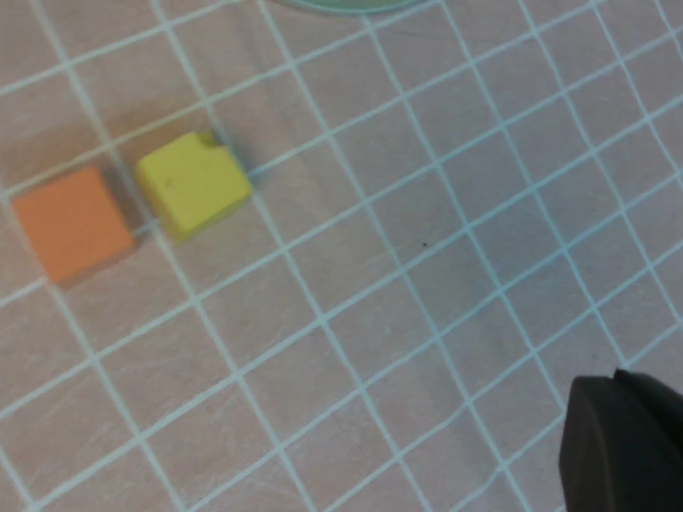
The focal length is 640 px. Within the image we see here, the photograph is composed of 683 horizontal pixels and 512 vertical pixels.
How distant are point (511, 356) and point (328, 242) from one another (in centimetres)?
12.1

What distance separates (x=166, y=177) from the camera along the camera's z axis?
10.65 inches

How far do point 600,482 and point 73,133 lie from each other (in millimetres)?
270

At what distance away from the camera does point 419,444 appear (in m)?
0.327

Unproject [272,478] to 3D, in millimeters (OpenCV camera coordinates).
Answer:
(-32, 104, 301)

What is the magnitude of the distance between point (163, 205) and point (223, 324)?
0.063 meters

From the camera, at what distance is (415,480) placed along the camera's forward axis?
324 millimetres

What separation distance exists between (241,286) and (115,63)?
118 millimetres

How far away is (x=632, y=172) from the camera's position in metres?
0.399

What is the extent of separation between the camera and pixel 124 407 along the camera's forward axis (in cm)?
28.4

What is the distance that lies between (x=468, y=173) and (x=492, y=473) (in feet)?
0.536

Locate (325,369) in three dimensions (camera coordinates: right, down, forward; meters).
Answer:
(-0.008, 0.056, 0.316)

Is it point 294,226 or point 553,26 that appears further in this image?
point 553,26

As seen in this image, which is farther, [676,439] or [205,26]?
[205,26]

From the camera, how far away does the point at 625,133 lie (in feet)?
1.318

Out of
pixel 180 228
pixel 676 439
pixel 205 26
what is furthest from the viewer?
pixel 205 26

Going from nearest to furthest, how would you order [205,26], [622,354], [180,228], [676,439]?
[676,439] → [180,228] → [205,26] → [622,354]

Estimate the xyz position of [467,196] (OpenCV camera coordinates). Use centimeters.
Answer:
(7.0, -3.3, 35.6)

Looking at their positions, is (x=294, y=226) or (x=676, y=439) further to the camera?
(x=294, y=226)

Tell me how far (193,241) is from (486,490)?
0.650 ft

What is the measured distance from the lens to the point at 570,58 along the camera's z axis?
1.299 ft

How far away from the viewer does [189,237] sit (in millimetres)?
292

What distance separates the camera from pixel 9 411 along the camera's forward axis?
0.270 metres
